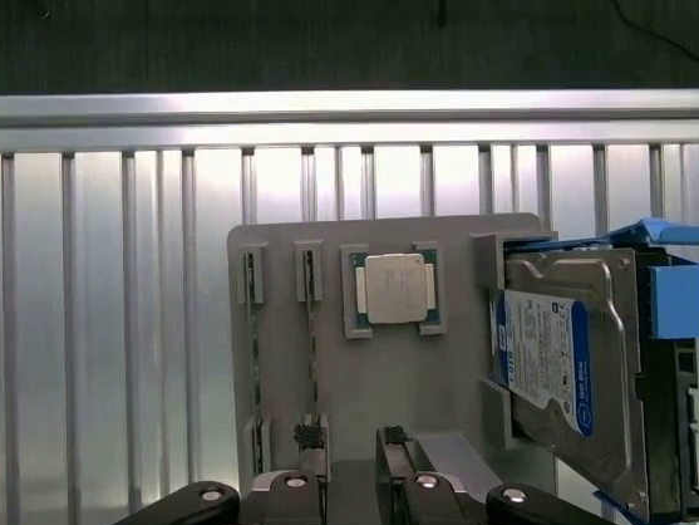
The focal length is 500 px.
Which is the far one, the grey holder located at <428, 377> or the surface at <694, 243>?
Answer: The grey holder located at <428, 377>.
Which is the far one, the surface at <173, 274> or the surface at <418, 30>?
Answer: The surface at <418, 30>.
Which is the far one, the surface at <222, 59> or the surface at <506, 342>?
Answer: The surface at <222, 59>.
How much distance lies between the surface at <400, 235> and the grey holder located at <428, 377>, point to point? Roughly is fine.
Answer: 9 cm.
Please report the distance between the lens and the surface at <397, 222>. Roughly is fine.
Answer: 33 cm.
Estimate the distance that separates the surface at <418, 30> and the surface at <506, 342>. Roughly is fine.
Answer: 109 cm.
Say whether the surface at <400, 235> is located less than 20 cm from the camera that shot this.
Answer: Nope.
What's the length of the vector from the surface at <173, 274> to the surface at <222, 59>? Roughly is fine.
Answer: 98 cm.
